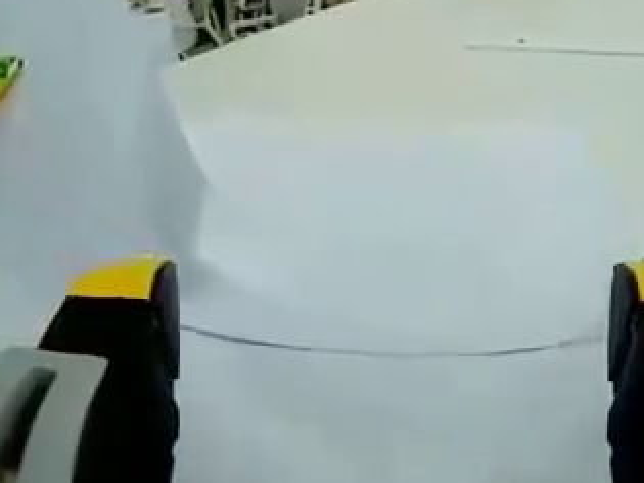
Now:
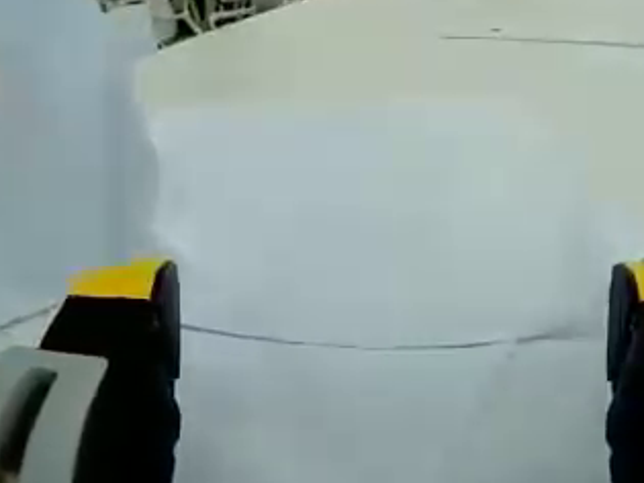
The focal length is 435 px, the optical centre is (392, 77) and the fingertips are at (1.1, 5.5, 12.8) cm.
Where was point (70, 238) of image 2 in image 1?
[107, 250]
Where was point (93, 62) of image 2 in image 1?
[127, 74]
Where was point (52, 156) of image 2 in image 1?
[89, 170]
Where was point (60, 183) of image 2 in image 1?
[98, 196]
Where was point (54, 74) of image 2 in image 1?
[90, 88]
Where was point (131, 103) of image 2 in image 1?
[173, 116]
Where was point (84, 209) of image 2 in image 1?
[124, 223]
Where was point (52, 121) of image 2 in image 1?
[88, 135]
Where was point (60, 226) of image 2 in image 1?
[97, 238]
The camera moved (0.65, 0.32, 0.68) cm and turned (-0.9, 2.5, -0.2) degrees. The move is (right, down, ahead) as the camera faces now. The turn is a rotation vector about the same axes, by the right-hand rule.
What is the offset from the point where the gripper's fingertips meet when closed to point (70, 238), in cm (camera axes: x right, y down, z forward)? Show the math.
Match in image 1: (107, 250)
Lens distortion: too large to triangulate
Depth by eye ≈ 14.6 cm
Right of the camera ≈ -14.5 cm
Down from the camera ≈ 7.3 cm
From the fingertips = (right, down, depth) − fingertips = (-14.5, 7.3, 14.6) − (1.1, 5.5, 12.8) = (-15.6, 1.8, 1.8) cm
If I closed now, would that point be between the fingertips? no
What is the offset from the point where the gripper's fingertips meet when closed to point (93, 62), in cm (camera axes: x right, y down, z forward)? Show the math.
Match in image 1: (127, 74)
Lens distortion: too large to triangulate
Depth by eye ≈ 17.9 cm
Right of the camera ≈ -14.9 cm
Down from the camera ≈ -0.8 cm
From the fingertips = (right, down, depth) − fingertips = (-14.9, -0.8, 17.9) − (1.1, 5.5, 12.8) = (-16.0, -6.3, 5.1) cm
If I closed now, would that point be between the fingertips? no
